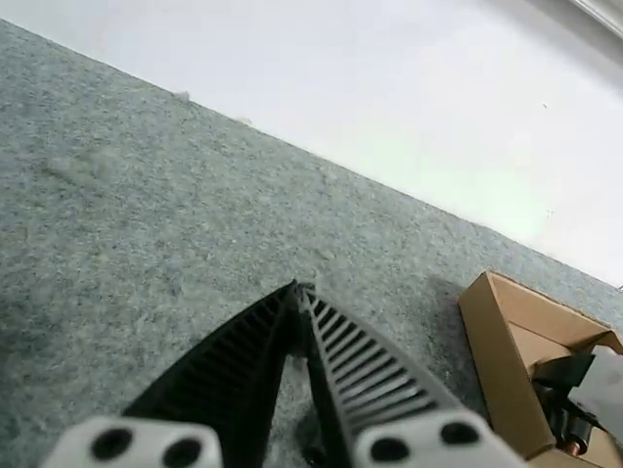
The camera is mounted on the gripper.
What's the depth of the surface at [245, 121] in this frame? Tell me briefly.
=> Depth: 44.9 centimetres.
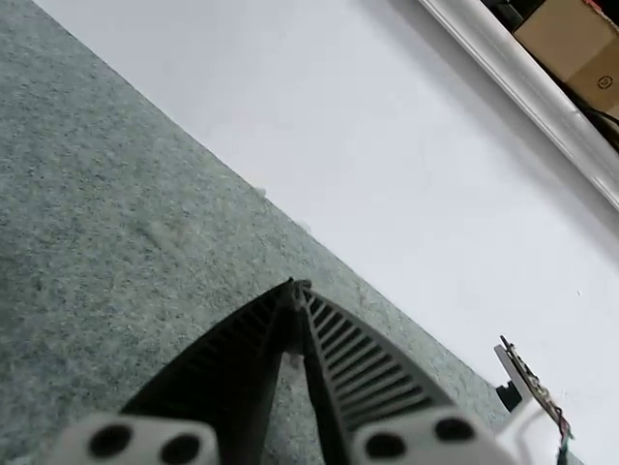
What's the depth of the surface at [24, 363] in this frame? Tell me briefly.
=> Depth: 19.7 centimetres.
